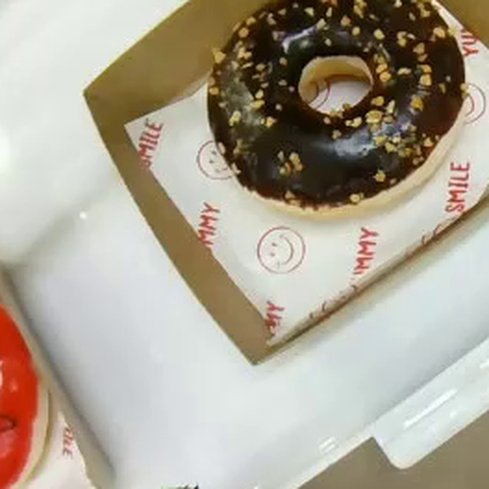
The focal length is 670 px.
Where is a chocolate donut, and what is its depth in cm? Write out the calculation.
Position in the image: (373, 28)
Edge pixels: (222, 153), (454, 37)
Apparent size = sqrt((454 - 222)^2 + (153 - 37)^2) = 259 px
Actual size: about 9.1 cm
Distance from the camera = focal length * actual size / apparent size = 670 * 9.1 / 259 = 23.5 cm
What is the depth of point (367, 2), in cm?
22.6
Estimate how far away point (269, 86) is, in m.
0.227
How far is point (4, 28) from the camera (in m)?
0.291
